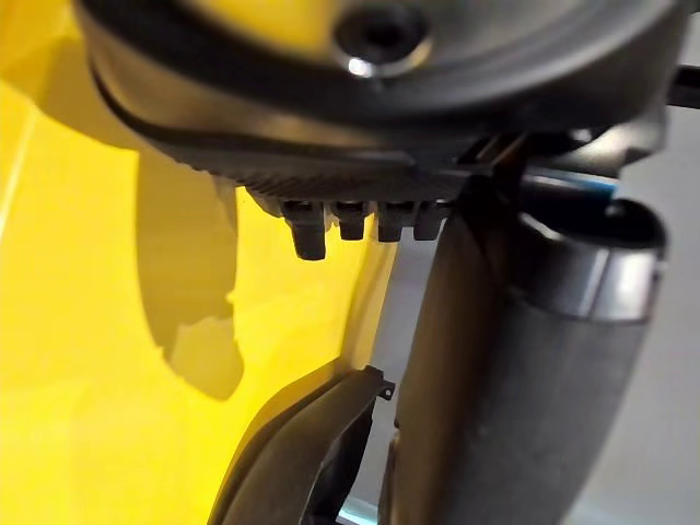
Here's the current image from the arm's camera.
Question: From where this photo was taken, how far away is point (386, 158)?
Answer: approximately 0.059 metres

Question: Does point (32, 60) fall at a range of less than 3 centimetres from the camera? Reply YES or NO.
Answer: NO

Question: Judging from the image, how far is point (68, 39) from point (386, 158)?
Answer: approximately 0.083 metres

